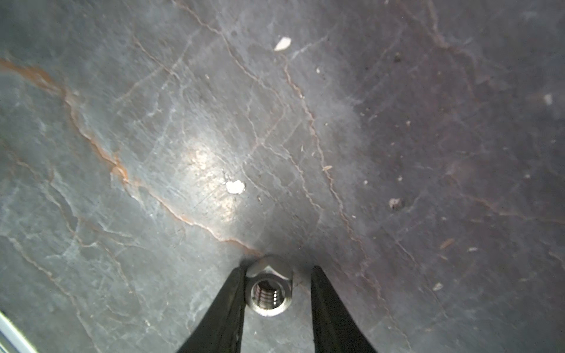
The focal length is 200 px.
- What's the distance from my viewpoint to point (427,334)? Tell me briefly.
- It's roughly 0.100 meters from the lens.
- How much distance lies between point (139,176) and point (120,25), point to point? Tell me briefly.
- I'd say 0.060 meters.
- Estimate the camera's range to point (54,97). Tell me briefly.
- It's roughly 0.087 meters from the lens.
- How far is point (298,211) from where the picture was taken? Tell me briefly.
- The camera is 0.092 meters from point (298,211).
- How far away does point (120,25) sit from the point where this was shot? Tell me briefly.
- Depth: 0.081 meters.
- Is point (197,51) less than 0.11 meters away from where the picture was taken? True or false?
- true
